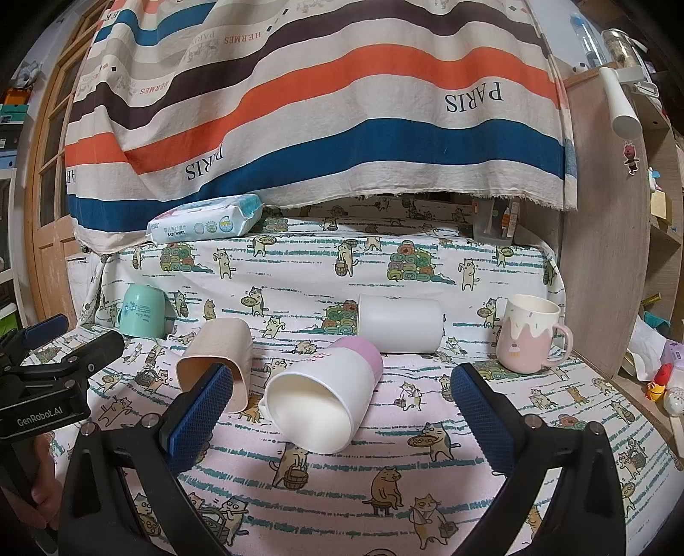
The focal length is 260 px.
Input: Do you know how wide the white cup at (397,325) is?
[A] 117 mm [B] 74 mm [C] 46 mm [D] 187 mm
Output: B
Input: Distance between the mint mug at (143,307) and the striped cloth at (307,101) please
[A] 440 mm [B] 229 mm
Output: A
